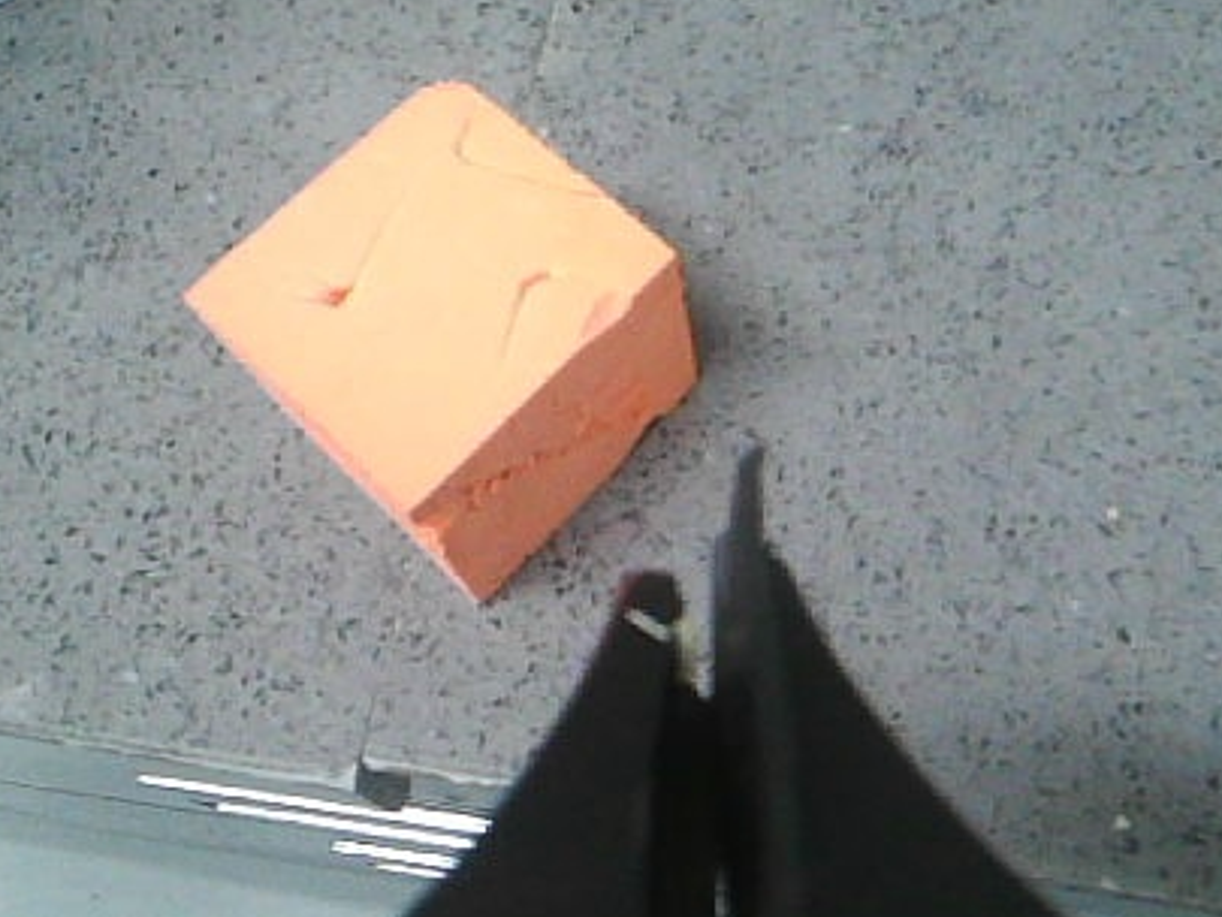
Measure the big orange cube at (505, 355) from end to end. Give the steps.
True span ≈ 7.9 cm
Opposite edges: (323, 173), (615, 465)
Span in pixels = √((615 - 323)² + (465 - 173)²) = 413 px
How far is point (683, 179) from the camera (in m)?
0.328
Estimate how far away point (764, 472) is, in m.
0.296
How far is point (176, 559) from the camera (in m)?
0.298
